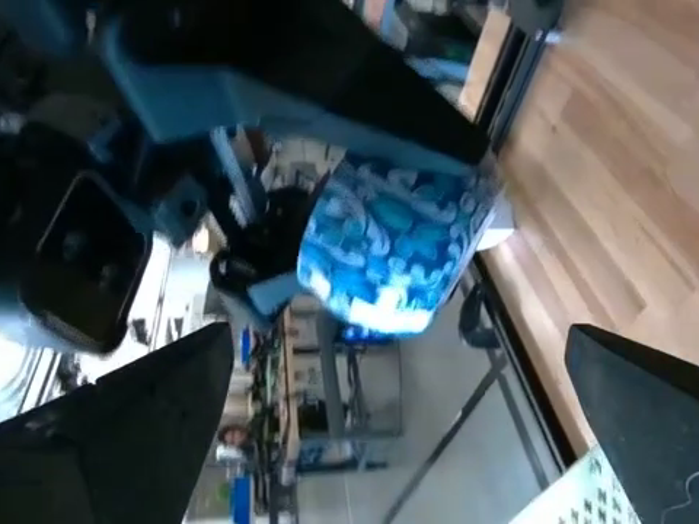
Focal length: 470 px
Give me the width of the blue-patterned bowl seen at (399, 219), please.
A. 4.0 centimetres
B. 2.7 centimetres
A
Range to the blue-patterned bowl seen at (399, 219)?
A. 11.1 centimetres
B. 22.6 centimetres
A
